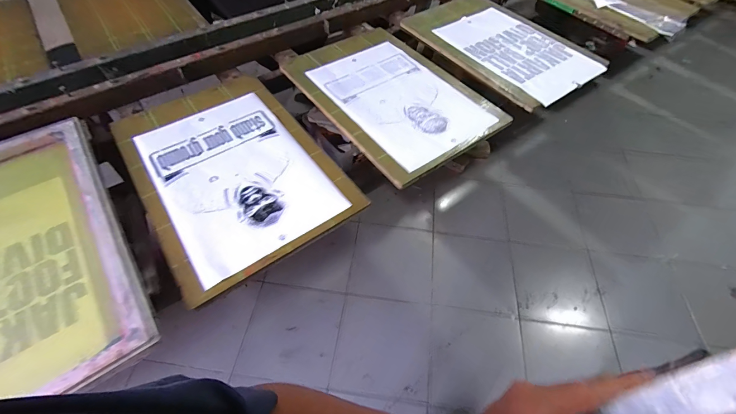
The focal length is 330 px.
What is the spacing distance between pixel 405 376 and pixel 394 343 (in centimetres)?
13.6

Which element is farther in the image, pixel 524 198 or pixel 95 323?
pixel 524 198

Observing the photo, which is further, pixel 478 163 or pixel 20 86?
pixel 478 163

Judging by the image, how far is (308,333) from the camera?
1421 mm

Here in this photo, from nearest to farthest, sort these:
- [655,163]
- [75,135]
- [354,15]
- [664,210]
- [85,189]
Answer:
[85,189], [75,135], [354,15], [664,210], [655,163]

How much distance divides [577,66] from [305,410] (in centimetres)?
120.8

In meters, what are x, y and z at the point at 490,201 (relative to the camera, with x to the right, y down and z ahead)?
(0.731, -0.032, 1.975)

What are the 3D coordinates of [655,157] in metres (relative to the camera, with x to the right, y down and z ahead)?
(1.823, -0.317, 2.102)

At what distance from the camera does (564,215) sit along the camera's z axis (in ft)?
6.315

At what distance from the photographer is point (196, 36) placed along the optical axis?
3.437ft

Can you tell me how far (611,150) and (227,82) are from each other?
7.618 feet

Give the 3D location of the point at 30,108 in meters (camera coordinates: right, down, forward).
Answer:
(-0.810, -0.237, 0.796)

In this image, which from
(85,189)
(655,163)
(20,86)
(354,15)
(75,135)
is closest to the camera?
(85,189)

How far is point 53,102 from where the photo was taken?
2.714ft

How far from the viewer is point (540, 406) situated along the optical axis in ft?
0.781

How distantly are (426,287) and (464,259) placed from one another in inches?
9.13

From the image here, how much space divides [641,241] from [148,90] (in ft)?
7.348

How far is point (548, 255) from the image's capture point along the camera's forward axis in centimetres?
181.5

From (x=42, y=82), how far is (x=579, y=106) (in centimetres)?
270.2

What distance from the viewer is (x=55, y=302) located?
57.3 centimetres

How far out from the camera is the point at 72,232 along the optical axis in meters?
0.650

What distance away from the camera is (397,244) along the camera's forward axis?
1.767 metres
